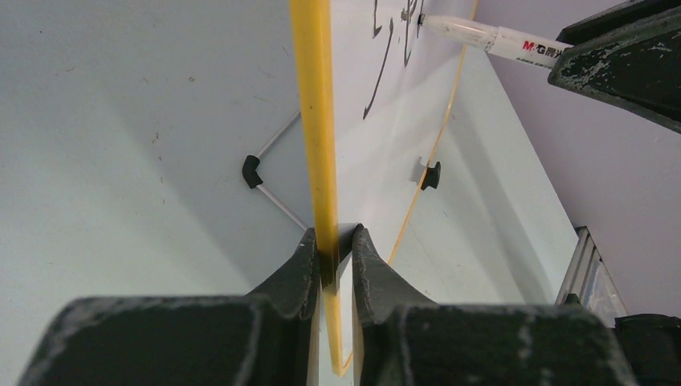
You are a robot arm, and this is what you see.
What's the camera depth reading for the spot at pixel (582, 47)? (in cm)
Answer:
12.4 cm or so.
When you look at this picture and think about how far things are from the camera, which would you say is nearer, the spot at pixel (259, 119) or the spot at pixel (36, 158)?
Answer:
The spot at pixel (36, 158) is the nearer one.
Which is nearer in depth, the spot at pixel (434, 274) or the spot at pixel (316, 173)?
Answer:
The nearer one is the spot at pixel (316, 173).
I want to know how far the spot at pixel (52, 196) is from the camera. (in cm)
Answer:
I'd estimate 19.3 cm.
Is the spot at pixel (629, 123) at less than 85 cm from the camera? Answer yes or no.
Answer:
yes
